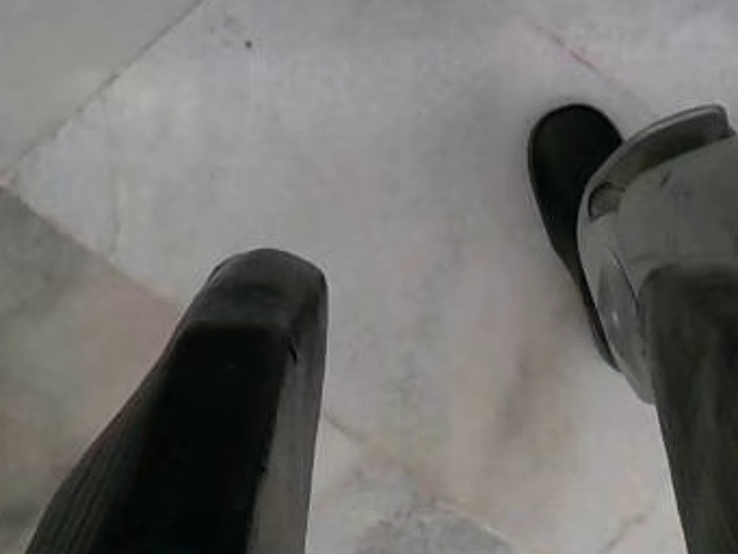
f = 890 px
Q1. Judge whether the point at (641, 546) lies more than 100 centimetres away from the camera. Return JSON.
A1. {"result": false}

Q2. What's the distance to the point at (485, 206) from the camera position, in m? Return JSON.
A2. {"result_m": 0.627}

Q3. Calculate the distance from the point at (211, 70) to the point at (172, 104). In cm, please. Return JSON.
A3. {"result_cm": 3.9}

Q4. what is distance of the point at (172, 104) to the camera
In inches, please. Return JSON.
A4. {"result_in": 25.3}

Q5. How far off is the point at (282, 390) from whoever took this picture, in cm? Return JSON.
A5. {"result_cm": 7.1}

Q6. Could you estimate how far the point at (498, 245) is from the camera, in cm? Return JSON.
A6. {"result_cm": 63.1}

